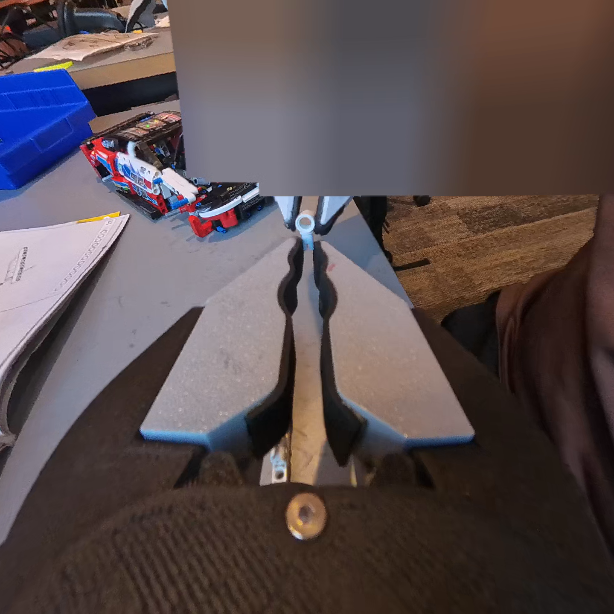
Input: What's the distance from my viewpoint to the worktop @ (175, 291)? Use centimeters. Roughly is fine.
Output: 30 cm
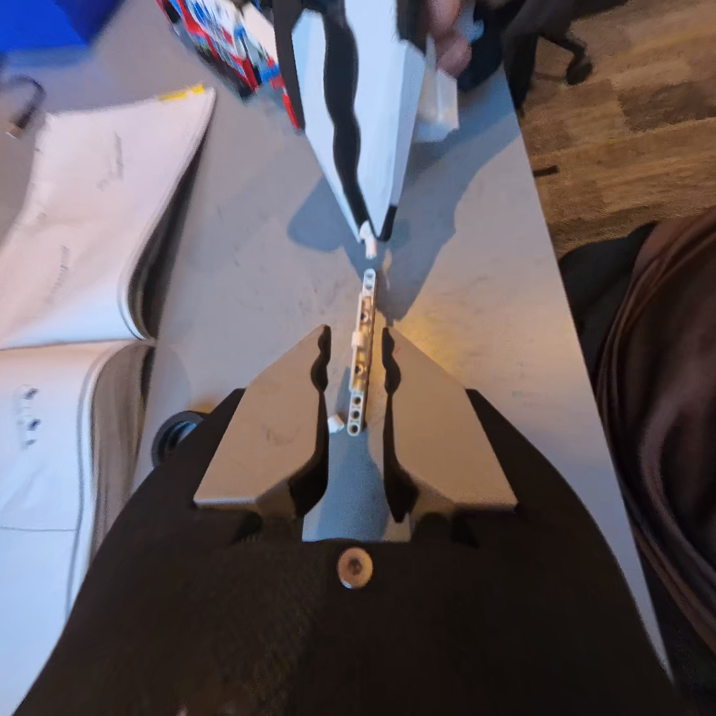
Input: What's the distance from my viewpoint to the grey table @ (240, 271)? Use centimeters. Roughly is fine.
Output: 23 cm
